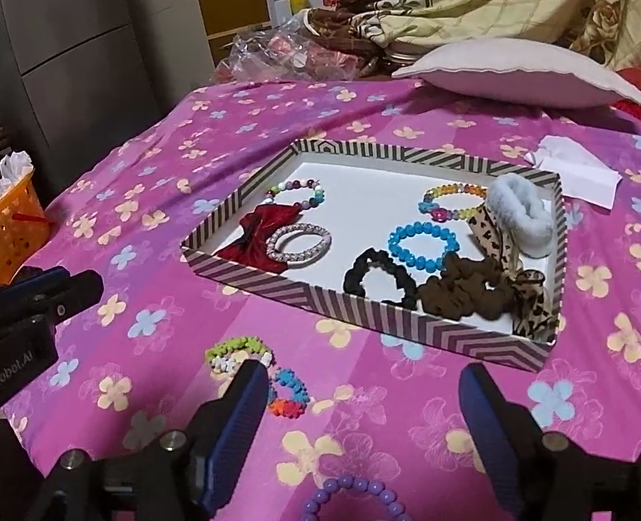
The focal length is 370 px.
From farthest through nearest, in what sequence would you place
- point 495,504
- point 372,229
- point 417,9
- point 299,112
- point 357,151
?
point 417,9 > point 299,112 > point 357,151 > point 372,229 > point 495,504

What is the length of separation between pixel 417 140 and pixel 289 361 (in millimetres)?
372

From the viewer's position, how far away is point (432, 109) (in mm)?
577

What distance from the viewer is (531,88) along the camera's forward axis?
47.1 cm

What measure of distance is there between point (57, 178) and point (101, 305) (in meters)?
1.09

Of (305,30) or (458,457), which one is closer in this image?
(458,457)

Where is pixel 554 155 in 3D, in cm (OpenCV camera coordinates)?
(30.0, -14.1, 39.5)

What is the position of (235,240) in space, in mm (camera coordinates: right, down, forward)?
(-87, -21, 368)

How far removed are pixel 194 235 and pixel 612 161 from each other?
551 millimetres

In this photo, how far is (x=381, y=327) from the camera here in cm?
26.3

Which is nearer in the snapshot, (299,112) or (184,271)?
(184,271)

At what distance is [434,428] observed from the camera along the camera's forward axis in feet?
0.68

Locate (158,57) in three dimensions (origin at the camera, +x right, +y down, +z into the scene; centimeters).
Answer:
(-83.4, -101.1, 151.6)

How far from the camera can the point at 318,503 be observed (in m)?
0.18

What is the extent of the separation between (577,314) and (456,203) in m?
0.18

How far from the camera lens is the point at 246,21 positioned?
48.13 inches

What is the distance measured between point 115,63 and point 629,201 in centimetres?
162.0

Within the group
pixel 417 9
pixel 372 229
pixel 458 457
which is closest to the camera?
pixel 458 457

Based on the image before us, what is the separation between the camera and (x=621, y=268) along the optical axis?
25.9cm

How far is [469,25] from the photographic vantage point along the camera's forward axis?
75.3 centimetres

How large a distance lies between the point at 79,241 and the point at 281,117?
1.389 feet

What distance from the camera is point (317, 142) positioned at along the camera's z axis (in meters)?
0.46

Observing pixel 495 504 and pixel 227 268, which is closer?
pixel 495 504
